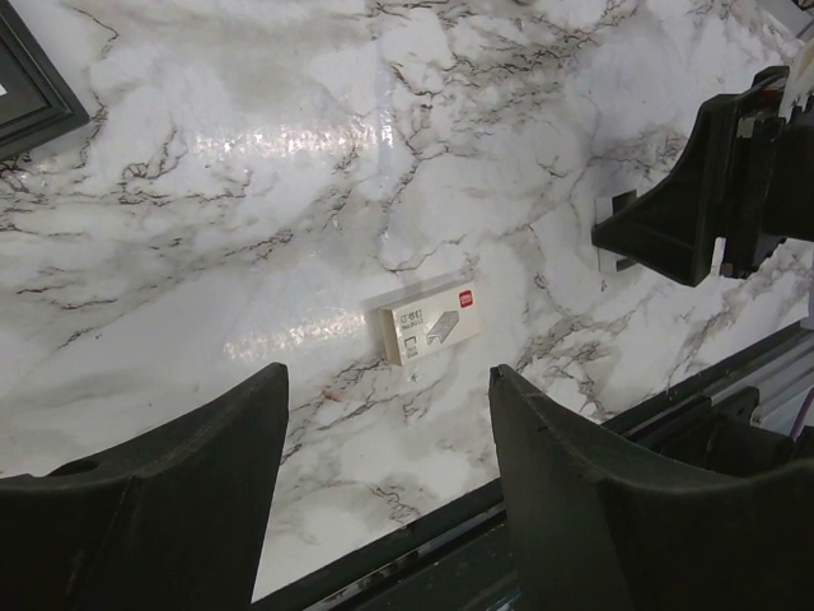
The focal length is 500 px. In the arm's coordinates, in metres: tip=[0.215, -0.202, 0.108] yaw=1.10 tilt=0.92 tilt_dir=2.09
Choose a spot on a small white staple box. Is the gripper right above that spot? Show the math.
Small white staple box: pixel (430, 321)
Spot straight below the gripper: (274, 329)
Offset right in the picture ≈ 0.076 m
Offset up in the picture ≈ -0.002 m
Picture right, in the arm's axes = (cos(yaw), sin(yaw)) = (cos(1.10), sin(1.10)) = (0.454, 0.891)
Picture up, in the arm's axes = (-sin(yaw), cos(yaw)) = (-0.891, 0.454)
Move = offset right · picture right + offset up · picture up = 0.076 · (0.454, 0.891) + (-0.002) · (-0.891, 0.454) = (0.036, 0.067) m
Goal = tip + move = (0.215, -0.202) + (0.036, 0.067) = (0.251, -0.135) m
Distance to move = √(0.036² + 0.067²) = 0.076 m
Lined up (within 0.02 m)? 0.076 ≥ 0.02, so no
